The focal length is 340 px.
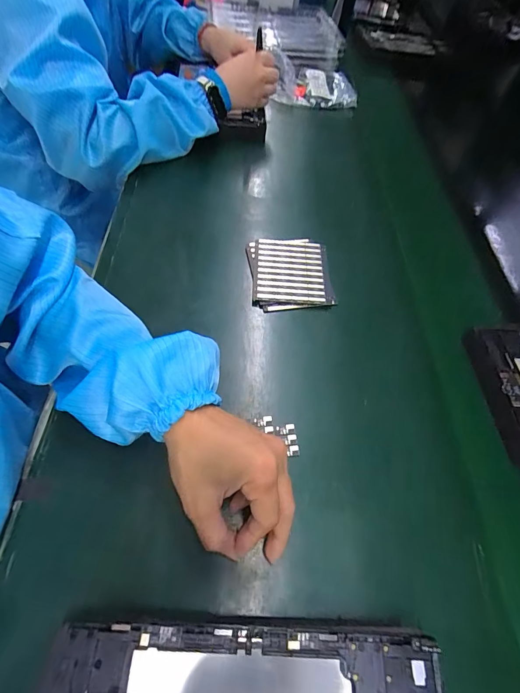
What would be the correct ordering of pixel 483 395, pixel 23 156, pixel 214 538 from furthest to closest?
pixel 23 156 → pixel 483 395 → pixel 214 538

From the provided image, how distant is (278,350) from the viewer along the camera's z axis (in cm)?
36.7

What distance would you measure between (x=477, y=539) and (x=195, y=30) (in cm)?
83.4

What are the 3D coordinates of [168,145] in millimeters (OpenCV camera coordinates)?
(-134, -294, 503)

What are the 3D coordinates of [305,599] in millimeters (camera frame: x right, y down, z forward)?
(34, 189, 257)

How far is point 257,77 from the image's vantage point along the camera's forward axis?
55.0 cm

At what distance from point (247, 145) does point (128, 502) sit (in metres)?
0.547

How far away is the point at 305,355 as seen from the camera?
36.5cm

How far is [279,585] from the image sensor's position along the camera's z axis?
0.263m

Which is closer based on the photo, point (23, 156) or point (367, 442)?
point (367, 442)

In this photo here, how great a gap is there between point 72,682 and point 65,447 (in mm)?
161

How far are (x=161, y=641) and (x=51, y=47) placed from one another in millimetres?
620

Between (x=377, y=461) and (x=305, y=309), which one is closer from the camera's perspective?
(x=377, y=461)

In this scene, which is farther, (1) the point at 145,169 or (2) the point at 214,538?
(1) the point at 145,169

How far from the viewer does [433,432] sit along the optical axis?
33.4 centimetres

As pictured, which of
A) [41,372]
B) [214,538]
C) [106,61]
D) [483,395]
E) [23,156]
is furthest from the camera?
[23,156]

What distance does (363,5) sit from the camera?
3.799 ft

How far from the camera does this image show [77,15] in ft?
1.388

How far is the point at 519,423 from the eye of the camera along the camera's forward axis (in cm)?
33.2

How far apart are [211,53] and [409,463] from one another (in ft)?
2.389

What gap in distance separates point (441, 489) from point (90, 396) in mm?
312

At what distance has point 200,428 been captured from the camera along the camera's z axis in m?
0.242

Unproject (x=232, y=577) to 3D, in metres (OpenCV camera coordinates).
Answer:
(-0.021, 0.178, 0.264)
